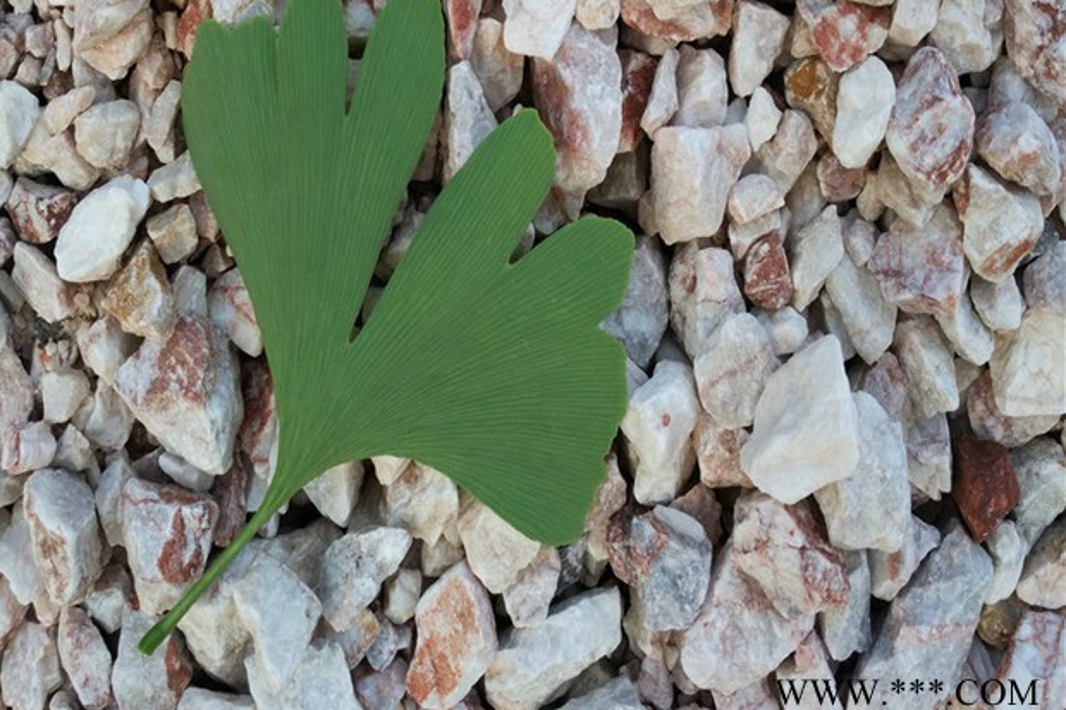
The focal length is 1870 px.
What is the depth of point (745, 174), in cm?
25.2
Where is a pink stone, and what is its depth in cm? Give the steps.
Location: (582, 107)
Edge pixels: (575, 23), (583, 191)
Size in the image = √((583 − 575)² + (191 − 23)²) = 168 px
Real size ≈ 2.2 cm
Distance from the camera = focal length × real size ÷ size in the image = 1870 × 2.2 ÷ 168 = 24.5 cm
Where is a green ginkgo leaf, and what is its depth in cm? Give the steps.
Location: (441, 306)
Edge pixels: (255, 23), (564, 538)
Size in the image = √((564 − 255)² + (538 − 23)²) = 601 px
Real size ≈ 7.8 cm
Distance from the camera = focal length × real size ÷ size in the image = 1870 × 7.8 ÷ 601 = 24.3 cm
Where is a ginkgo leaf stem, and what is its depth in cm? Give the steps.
Location: (217, 568)
Edge pixels: (141, 652), (287, 485)
Size in the image = √((287 − 141)² + (652 − 485)²) = 222 px
Real size ≈ 2.9 cm
Distance from the camera = focal length × real size ÷ size in the image = 1870 × 2.9 ÷ 222 = 24.4 cm
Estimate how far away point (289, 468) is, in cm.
24.4
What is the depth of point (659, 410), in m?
0.24
